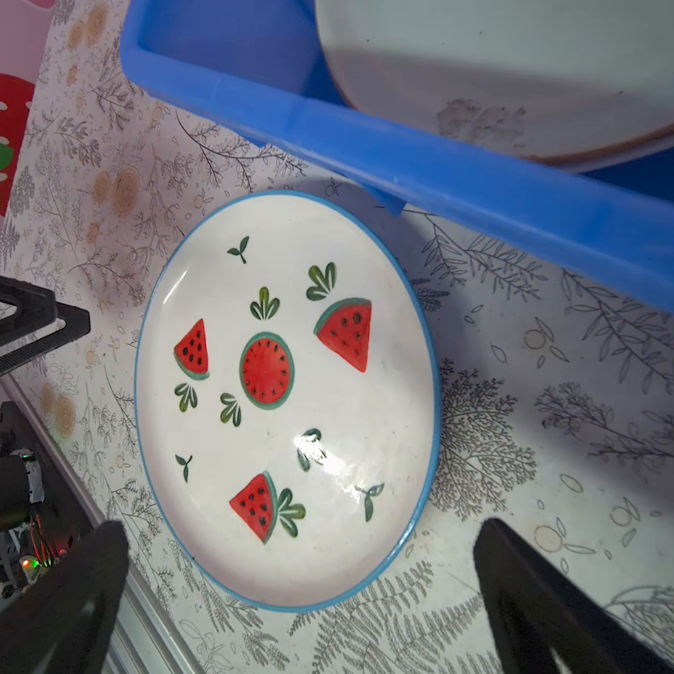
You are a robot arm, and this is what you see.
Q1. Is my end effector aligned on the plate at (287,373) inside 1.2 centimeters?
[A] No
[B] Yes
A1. [A]

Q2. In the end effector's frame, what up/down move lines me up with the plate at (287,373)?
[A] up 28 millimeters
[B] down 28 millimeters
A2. [B]

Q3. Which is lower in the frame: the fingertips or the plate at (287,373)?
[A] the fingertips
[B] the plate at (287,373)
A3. [A]

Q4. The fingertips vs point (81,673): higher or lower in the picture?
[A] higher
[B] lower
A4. [A]

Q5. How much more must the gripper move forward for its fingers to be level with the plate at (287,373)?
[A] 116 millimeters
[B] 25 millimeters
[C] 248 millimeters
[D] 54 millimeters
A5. [A]

